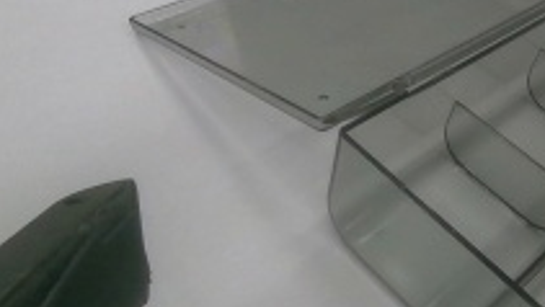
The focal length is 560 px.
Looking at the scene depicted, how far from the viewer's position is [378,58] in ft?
0.829

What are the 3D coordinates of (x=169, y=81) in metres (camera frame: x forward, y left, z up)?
(0.232, 0.041, 0.029)

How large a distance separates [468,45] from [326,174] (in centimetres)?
6.8

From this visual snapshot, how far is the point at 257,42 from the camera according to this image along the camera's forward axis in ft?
0.829

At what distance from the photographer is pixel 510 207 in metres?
0.199

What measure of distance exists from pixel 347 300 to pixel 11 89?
0.484 ft

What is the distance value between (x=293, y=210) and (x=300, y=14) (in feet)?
0.374

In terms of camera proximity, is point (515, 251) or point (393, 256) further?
point (515, 251)

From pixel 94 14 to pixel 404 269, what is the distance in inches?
6.92

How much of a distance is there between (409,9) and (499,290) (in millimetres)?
184

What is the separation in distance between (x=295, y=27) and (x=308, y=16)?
0.037ft

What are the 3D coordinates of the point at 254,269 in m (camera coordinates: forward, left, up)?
(0.178, 0.005, -0.037)

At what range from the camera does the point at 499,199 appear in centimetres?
20.1

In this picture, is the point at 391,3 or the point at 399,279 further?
the point at 391,3

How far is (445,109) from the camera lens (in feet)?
0.652

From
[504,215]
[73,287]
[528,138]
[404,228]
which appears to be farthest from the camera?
[528,138]

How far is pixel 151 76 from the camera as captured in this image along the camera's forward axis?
0.233m

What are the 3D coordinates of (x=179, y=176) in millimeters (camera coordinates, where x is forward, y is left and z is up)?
(201, 32, -8)

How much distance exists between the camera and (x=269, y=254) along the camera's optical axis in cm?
18.2

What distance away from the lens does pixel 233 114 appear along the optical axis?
222mm

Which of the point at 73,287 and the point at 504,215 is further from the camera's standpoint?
the point at 504,215

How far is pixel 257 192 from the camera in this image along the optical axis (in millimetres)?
198

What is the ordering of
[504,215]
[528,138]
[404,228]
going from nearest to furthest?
[404,228] → [504,215] → [528,138]
